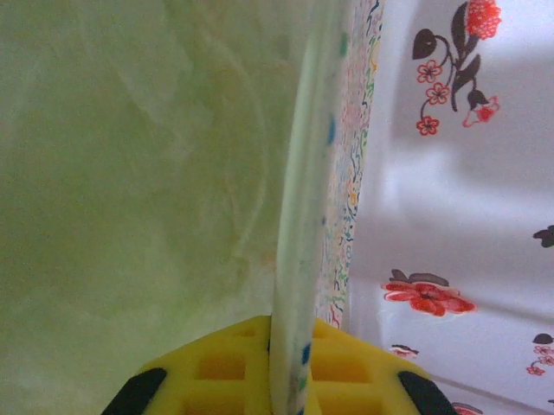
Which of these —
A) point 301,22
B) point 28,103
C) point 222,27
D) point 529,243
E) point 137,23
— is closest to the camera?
point 28,103

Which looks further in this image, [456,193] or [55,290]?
[456,193]

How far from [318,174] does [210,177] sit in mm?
100

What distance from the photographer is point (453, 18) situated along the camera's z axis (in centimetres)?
26.4

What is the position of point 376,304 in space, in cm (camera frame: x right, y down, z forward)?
(15.4, 15.0, 52.1)

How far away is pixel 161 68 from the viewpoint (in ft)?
0.368

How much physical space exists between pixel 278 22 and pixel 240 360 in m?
0.172

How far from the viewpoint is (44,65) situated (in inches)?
3.12

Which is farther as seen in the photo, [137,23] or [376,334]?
[376,334]

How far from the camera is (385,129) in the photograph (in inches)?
13.48

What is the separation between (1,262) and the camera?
7.7 centimetres

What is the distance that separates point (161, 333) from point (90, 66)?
0.321ft

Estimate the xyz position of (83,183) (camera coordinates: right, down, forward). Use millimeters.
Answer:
(-53, -6, 93)

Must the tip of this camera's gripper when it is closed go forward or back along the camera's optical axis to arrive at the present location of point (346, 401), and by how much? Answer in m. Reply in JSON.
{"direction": "back", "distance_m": 0.038}

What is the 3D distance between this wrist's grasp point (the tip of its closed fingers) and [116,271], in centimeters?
5.5

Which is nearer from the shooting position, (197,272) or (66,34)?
(66,34)

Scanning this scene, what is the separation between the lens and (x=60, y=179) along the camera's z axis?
8.7cm

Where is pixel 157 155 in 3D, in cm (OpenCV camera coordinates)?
(-4.1, -1.8, 11.7)

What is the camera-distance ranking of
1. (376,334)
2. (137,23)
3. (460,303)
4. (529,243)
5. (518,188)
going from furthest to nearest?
(376,334) > (460,303) > (529,243) > (518,188) > (137,23)

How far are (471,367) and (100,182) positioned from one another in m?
0.616

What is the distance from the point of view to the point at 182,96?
0.404ft

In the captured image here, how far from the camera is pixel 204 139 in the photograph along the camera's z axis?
0.140 meters

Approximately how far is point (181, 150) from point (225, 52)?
4.9 centimetres

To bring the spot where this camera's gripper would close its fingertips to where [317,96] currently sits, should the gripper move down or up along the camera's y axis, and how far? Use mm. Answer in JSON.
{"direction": "up", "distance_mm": 47}

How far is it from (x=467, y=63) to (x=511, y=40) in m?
0.032

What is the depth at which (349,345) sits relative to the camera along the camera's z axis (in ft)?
0.236

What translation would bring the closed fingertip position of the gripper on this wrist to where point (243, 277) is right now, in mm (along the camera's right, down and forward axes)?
(-20, 10, 96)
